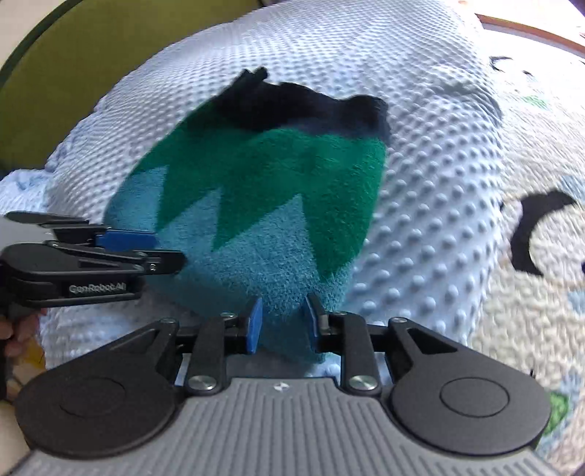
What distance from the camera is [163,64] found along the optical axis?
615 millimetres

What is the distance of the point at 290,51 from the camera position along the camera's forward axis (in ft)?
1.436

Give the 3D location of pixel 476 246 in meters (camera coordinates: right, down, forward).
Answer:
(0.173, 0.003, 0.198)

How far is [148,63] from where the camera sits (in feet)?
2.221

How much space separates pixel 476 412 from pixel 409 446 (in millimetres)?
19

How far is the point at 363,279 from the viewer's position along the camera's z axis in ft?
0.696

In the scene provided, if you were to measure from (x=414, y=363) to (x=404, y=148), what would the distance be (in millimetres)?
282

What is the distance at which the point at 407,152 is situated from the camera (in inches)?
10.79

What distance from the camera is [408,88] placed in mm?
320

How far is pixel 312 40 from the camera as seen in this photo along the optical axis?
1.513 feet

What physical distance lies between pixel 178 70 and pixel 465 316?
664 mm

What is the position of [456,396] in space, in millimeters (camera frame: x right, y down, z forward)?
(40, 35, 46)

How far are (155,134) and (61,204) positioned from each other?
9.00 inches

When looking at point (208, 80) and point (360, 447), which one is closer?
point (360, 447)

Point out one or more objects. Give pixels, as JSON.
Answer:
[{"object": "patterned quilt", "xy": [529, 293]}]

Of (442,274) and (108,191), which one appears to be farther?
(108,191)

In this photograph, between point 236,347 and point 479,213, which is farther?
point 479,213

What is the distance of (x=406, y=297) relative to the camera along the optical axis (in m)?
0.191
